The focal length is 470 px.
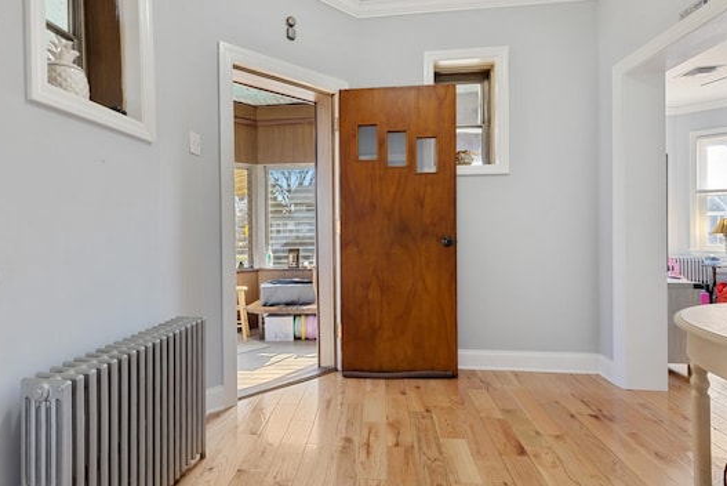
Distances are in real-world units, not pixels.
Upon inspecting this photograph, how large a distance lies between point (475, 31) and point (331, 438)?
9.17 feet

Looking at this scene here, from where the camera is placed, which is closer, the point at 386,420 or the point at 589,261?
the point at 386,420

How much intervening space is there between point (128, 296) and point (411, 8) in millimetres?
2707

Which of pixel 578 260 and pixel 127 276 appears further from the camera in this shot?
pixel 578 260

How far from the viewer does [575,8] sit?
321cm

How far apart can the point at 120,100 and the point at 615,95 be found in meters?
2.82

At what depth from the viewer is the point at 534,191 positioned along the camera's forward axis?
3.30 meters

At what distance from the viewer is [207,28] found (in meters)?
2.48

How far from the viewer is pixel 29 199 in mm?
1241

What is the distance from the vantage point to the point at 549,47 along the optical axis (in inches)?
128

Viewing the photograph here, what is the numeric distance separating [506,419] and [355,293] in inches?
48.8

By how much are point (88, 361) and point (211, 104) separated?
163cm

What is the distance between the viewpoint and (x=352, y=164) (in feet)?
10.5

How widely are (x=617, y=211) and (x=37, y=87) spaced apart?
3050mm

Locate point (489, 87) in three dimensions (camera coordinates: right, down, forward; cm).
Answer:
(93, -116, 350)

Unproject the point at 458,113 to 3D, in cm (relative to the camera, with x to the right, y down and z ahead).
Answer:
(71, -98, 354)

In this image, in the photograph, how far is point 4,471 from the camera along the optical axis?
1.16 meters

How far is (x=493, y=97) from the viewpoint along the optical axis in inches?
135

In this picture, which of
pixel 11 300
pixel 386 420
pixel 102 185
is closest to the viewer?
pixel 11 300

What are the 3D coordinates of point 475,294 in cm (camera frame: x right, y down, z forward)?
(79, 37, 339)

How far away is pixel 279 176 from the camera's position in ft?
18.6

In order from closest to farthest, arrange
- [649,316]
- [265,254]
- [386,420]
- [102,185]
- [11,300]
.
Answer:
[11,300] < [102,185] < [386,420] < [649,316] < [265,254]
